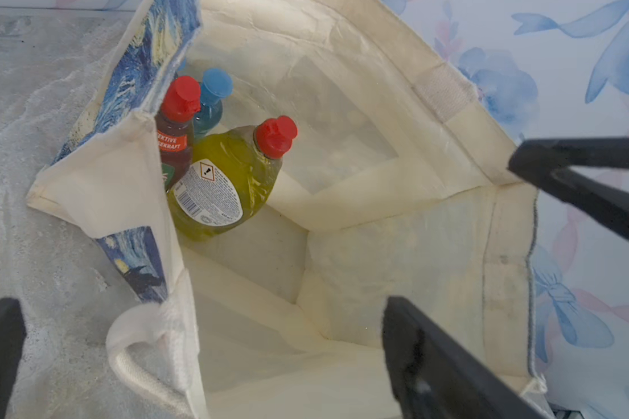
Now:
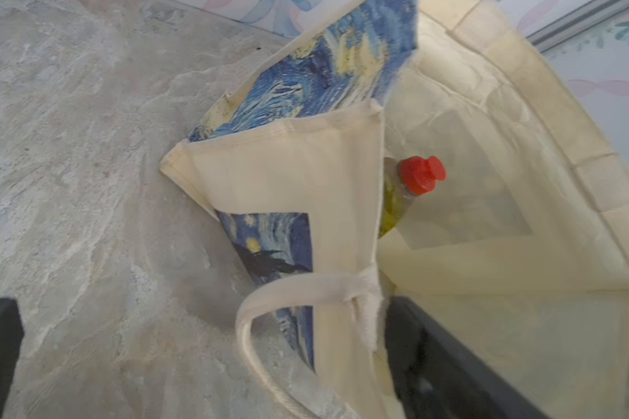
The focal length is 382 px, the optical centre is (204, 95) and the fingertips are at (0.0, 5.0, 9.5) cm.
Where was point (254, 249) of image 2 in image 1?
[123, 269]
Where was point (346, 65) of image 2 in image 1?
[158, 52]
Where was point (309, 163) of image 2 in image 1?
[129, 178]
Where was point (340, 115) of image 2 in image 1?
[121, 129]
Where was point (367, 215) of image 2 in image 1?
[167, 230]
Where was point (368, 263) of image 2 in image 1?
[170, 291]
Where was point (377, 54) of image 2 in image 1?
[175, 37]
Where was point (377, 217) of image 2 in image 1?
[172, 232]
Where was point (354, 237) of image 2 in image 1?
[167, 254]
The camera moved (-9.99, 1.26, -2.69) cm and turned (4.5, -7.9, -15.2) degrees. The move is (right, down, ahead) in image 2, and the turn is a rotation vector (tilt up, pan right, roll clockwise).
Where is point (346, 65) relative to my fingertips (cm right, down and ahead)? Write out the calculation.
Match in image 1: (158, 52)
Lens distortion: small
Without the rotation = (158, 52) rotated by (-4.5, 7.9, 15.2) degrees = (219, 79)
Parallax in x = 219 − 346 = -127 px
Pixels from centre = 219 − 204 = 15 px
Depth = (focal length × move right − pixels from centre × move ahead) / parallax = (382 × (-9.99) − 15 × (-2.69)) / (-127) = (-3816.18 − (-40.35)) / (-127) = -3775.83 / (-127) = 29.7 cm
Right of the camera = (x − centre x) × depth / focal length = (346 − 204) × 29.7 / 382 = 11.0 cm
Down from the camera = (y − centre y) × depth / focal length = (65 − 95) × 29.7 / 382 = -2.3 cm
Offset = (right, down, depth) − fingertips = (11.0, -2.3, 29.7) − (0.0, 5.0, 9.5) = (11.0, -7.3, 20.2) cm
Would the fingertips close on that exact spot? no
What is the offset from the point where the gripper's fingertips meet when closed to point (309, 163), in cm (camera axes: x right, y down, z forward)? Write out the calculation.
Match in image 1: (129, 178)
Lens distortion: small
Without the rotation = (129, 178) rotated by (-4.5, 7.9, 15.2) degrees = (158, 192)
Parallax in x = 158 − 309 = -151 px
Pixels from centre = 158 − 204 = -46 px
Depth = (focal length × move right − pixels from centre × move ahead) / parallax = (382 × (-9.99) − (-46) × (-2.69)) / (-151) = (-3816.18 − 123.74) / (-151) = -3939.92 / (-151) = 26.1 cm
Right of the camera ≈ 7.2 cm
Down from the camera ≈ 4.4 cm
Offset = (right, down, depth) − fingertips = (7.2, 4.4, 26.1) − (0.0, 5.0, 9.5) = (7.2, -0.6, 16.6) cm
Would the fingertips close on that exact spot? no
